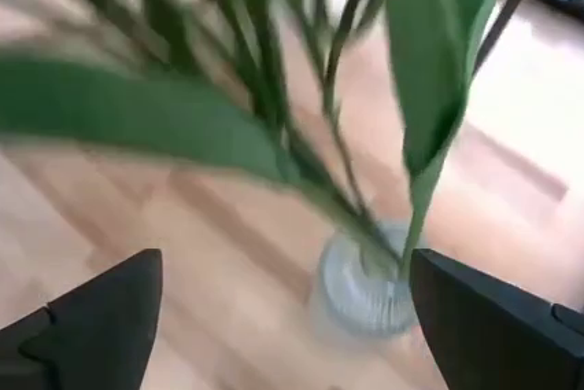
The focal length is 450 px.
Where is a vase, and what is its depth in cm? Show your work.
Pixel: (359, 297)
Endpoints: (319, 266), (407, 329)
Size in pixels = √((407 - 319)² + (329 - 266)²) = 108 px
Real size ≈ 7.1 cm
Distance from the camera = focal length × real size / size in pixels = 450 × 7.1 / 108 = 29.6 cm
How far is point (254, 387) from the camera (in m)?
0.29
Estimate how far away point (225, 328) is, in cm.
30.1
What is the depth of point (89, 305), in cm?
7.6
